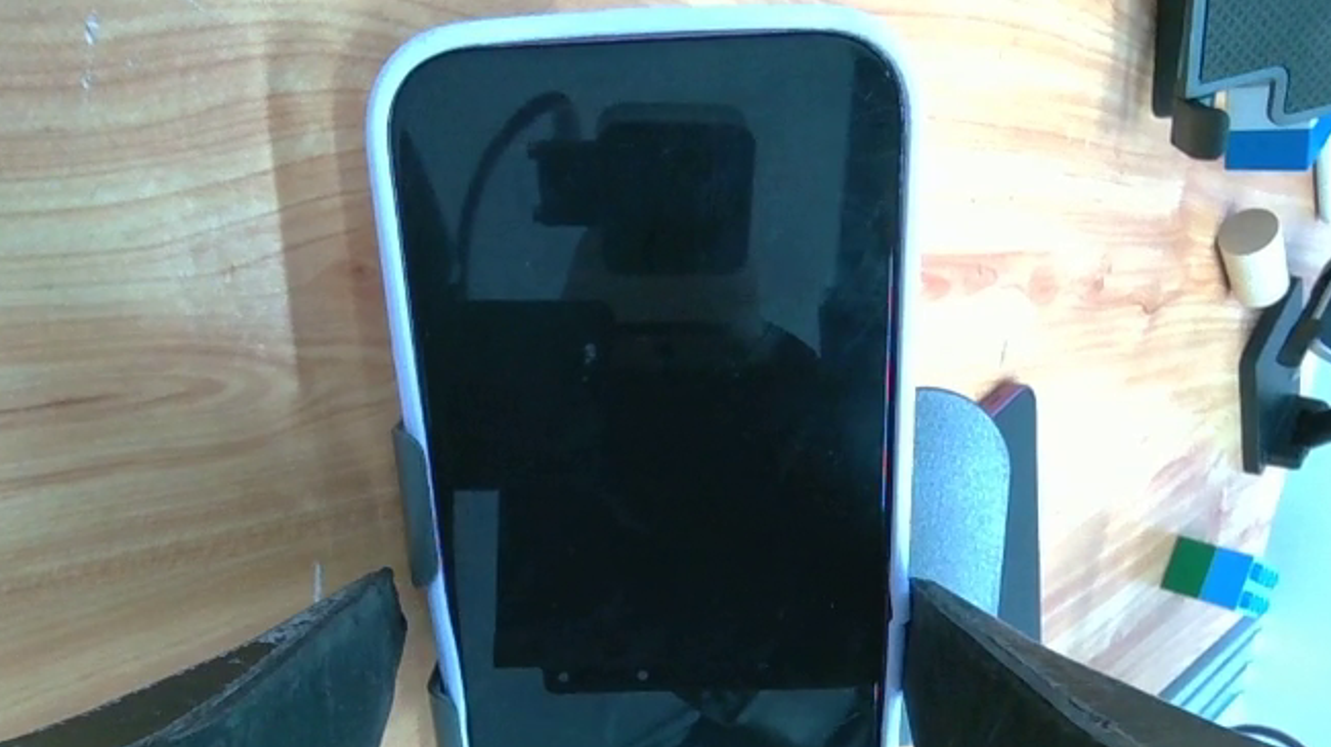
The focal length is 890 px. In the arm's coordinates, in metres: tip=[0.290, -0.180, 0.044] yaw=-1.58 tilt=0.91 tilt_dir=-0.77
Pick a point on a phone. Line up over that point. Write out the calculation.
Phone: pixel (637, 160)
Going straight down, the gripper lands at: (648, 595)
Error right in the image ≈ -0.008 m
Error up in the image ≈ 0.069 m
Image right, in the arm's axes = (cos(yaw), sin(yaw)) = (cos(-1.58), sin(-1.58)) = (-0.009, -1.000)
Image up, in the arm's axes = (-sin(yaw), cos(yaw)) = (1.000, -0.009)
Move = error right × image right + error up × image up = -0.008 × (-0.009, -1.000) + 0.069 × (1.000, -0.009) = (0.069, 0.007) m
New position = tip + move = (0.290, -0.180) + (0.069, 0.007) = (0.359, -0.173) m
Length of the move = √(0.069² + 0.007²) = 0.069 m
Already lined up (within 0.02 m)? 0.069 ≥ 0.02, so no
